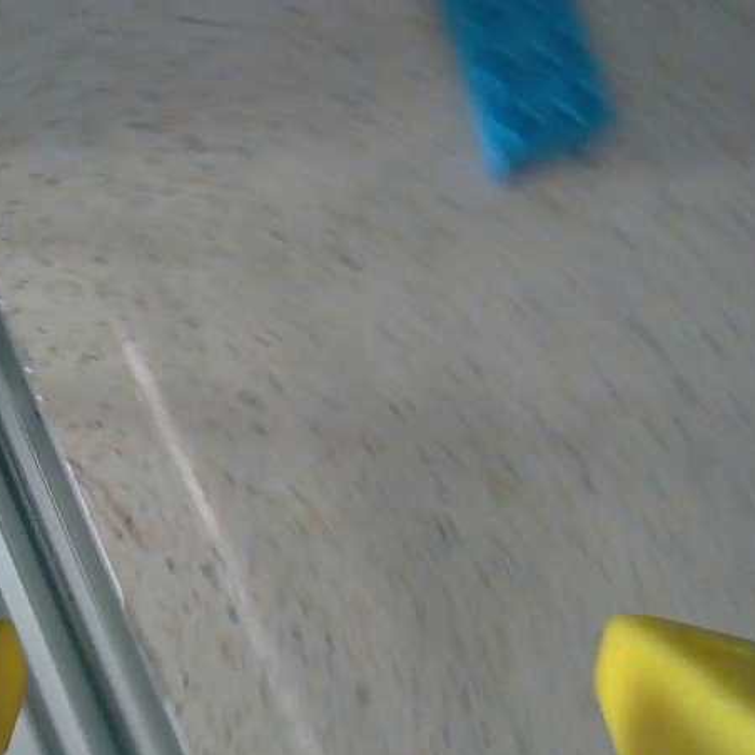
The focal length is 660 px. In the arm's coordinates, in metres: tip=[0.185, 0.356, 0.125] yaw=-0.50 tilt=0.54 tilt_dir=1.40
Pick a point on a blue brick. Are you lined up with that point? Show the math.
Blue brick: at (526, 62)
Spot straight below the gripper: (375, 534)
Gap right in the image ≈ 0.045 m
Gap up in the image ≈ 0.133 m
Image right, in the arm's axes = (cos(yaw), sin(yaw)) = (cos(-0.50), sin(-0.50)) = (0.878, -0.479)
Image up, in the arm's axes = (-sin(yaw), cos(yaw)) = (0.479, 0.878)
Move = gap right × image right + gap up × image up = 0.045 × (0.878, -0.479) + 0.133 × (0.479, 0.878) = (0.103, 0.095) m
Goal = tip + move = (0.185, 0.356) + (0.103, 0.095) = (0.288, 0.451) m
Length of the move = √(0.103² + 0.095²) = 0.140 m
Lined up (within 0.02 m)? 0.140 ≥ 0.02, so no
